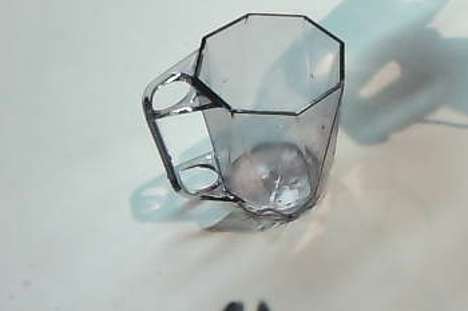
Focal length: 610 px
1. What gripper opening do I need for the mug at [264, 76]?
About 10.3 centimeters across.
